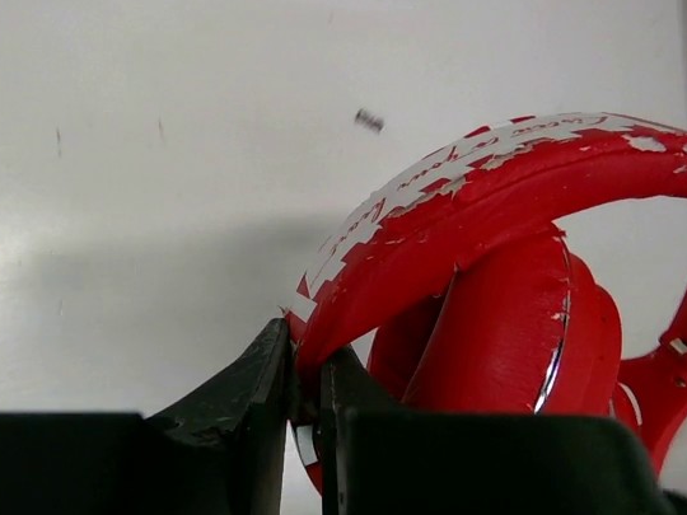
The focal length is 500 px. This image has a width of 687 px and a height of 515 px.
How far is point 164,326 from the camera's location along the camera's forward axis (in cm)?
33.6

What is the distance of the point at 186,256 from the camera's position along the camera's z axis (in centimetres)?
34.6

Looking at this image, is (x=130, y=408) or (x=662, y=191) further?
(x=130, y=408)

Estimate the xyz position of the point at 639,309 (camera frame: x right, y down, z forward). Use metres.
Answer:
(0.378, 0.067, 0.643)

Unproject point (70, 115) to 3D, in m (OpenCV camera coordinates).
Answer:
(-0.172, -0.090, 0.310)

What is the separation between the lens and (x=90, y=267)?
1.028 ft

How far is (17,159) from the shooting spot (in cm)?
29.4

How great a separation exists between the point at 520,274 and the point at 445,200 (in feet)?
0.095

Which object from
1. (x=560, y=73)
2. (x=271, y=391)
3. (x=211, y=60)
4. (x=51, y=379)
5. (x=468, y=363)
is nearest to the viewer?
(x=271, y=391)

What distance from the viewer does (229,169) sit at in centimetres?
36.4

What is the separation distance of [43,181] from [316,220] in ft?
0.627

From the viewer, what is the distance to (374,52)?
436 millimetres

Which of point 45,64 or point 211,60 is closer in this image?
point 45,64

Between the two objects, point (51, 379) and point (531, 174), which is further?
point (51, 379)

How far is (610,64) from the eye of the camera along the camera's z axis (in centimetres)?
62.0

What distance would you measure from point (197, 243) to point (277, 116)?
4.60 inches

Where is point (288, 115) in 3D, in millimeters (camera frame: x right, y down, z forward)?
(-43, -110, 391)

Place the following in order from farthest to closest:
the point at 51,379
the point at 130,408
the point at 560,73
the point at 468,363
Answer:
the point at 560,73
the point at 130,408
the point at 51,379
the point at 468,363

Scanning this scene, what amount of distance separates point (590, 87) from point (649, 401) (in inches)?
21.23

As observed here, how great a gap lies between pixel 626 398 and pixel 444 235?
96mm

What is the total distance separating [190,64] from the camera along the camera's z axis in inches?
13.85

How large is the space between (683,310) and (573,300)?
74 millimetres

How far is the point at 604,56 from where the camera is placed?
615 mm
